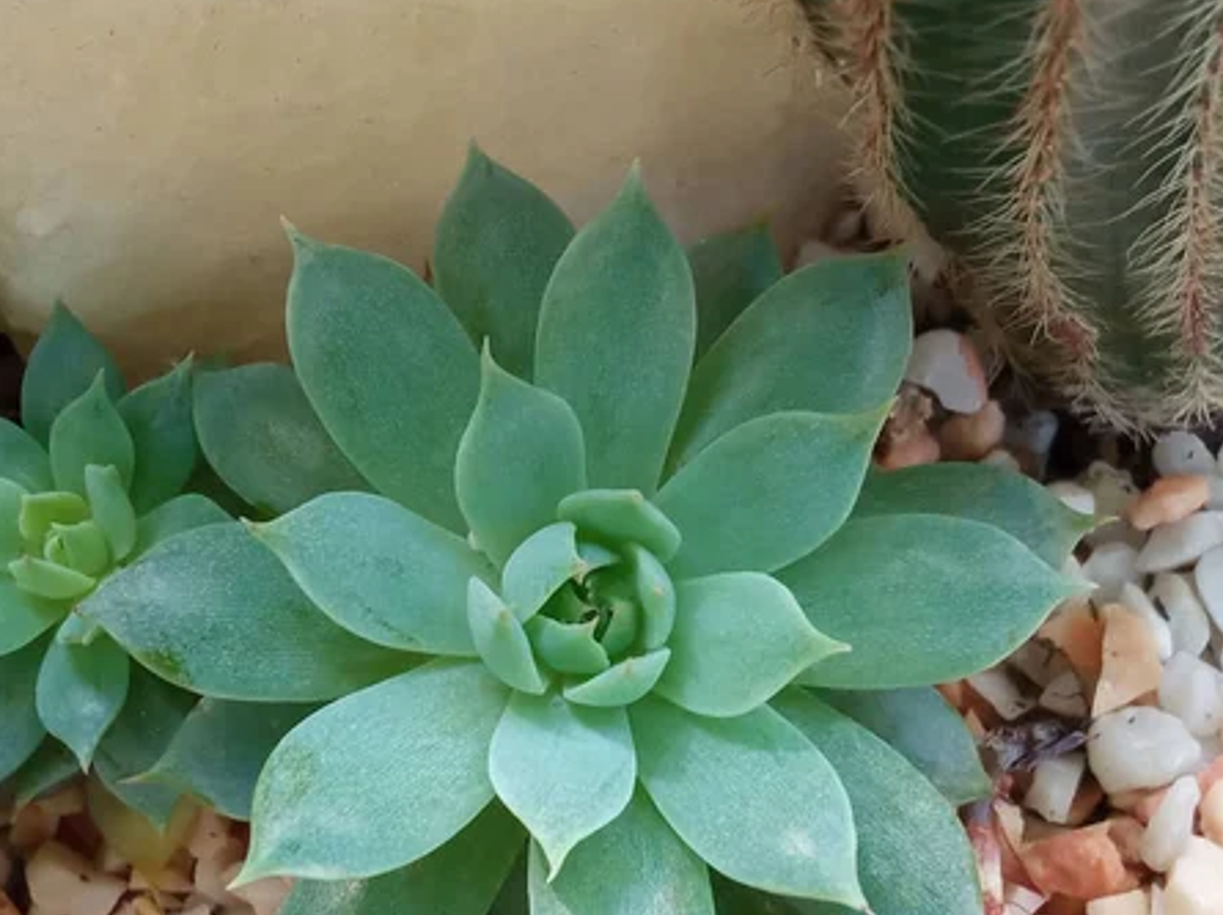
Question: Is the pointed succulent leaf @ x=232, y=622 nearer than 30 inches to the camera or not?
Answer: yes

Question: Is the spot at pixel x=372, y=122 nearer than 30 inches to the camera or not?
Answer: yes

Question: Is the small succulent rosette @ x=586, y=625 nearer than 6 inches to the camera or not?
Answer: no

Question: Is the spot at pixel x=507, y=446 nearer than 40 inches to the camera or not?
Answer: yes

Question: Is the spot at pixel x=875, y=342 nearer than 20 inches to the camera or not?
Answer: yes

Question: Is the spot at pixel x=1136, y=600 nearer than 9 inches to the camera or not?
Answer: no

